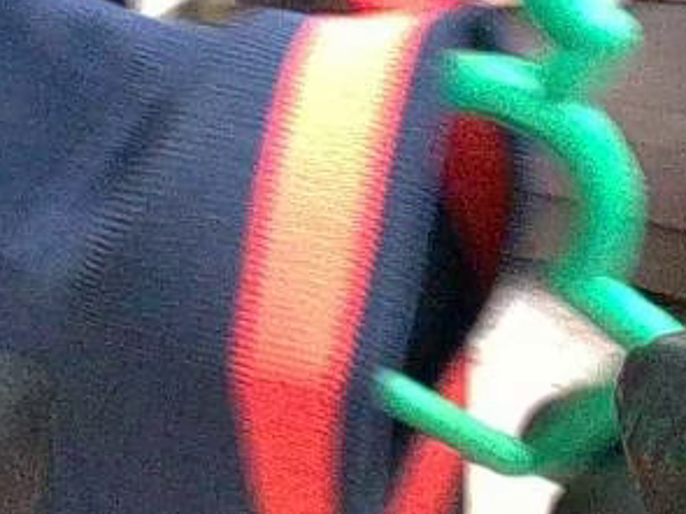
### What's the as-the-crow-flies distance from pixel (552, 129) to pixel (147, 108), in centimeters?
4.9 cm.

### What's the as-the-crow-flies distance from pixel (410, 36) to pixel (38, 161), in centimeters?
4.9 cm.

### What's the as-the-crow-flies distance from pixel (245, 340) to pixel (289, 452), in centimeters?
1.5 cm.

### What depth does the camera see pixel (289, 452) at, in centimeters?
11.3 cm.

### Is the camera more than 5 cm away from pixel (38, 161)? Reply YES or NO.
YES.

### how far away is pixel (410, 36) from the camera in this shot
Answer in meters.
0.113 m.

